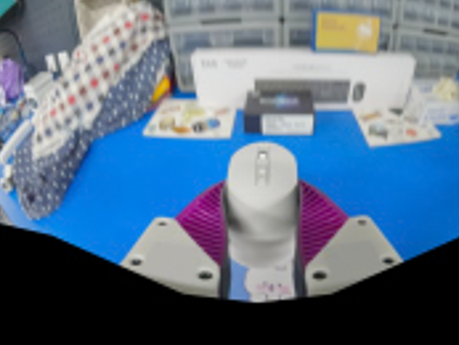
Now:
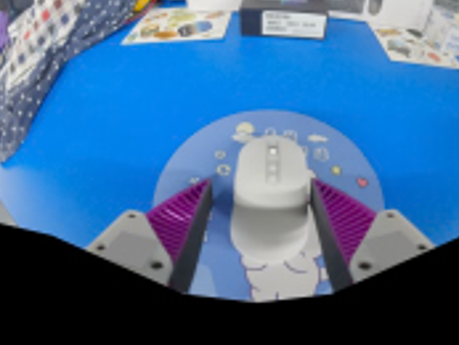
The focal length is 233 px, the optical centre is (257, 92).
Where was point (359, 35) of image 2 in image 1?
[344, 125]
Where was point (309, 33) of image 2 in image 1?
[300, 131]
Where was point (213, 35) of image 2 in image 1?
[222, 134]
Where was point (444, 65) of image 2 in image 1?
[421, 138]
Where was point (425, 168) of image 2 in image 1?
[391, 233]
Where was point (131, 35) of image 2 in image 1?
[150, 126]
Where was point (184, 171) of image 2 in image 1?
hidden
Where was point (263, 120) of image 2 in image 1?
hidden
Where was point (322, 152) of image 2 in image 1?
hidden
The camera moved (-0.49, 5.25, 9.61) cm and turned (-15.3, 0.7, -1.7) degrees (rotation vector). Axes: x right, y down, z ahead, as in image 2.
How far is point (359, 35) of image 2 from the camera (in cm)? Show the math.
Same point in image 1: (344, 125)
Lens distortion: too large to triangulate
Depth ≈ 39.8 cm
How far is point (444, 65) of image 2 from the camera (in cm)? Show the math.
Same point in image 1: (421, 138)
Lens distortion: too large to triangulate
Depth ≈ 33.9 cm
